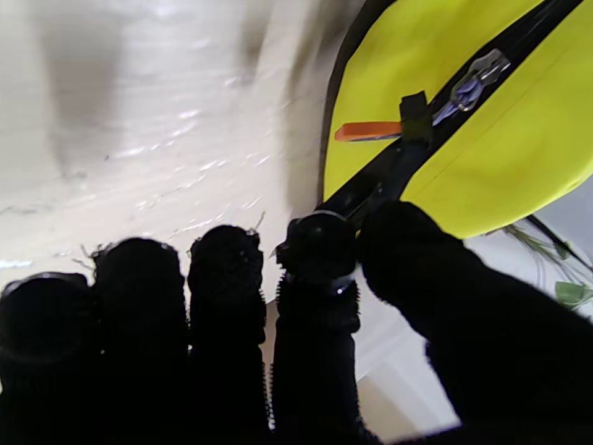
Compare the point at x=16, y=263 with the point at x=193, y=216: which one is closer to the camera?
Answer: the point at x=16, y=263
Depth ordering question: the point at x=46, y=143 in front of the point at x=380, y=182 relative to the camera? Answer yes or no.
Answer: yes
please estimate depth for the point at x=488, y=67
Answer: about 15.1 cm
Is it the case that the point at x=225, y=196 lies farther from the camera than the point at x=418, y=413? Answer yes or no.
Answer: no
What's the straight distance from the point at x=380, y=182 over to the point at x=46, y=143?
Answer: about 12.9 cm
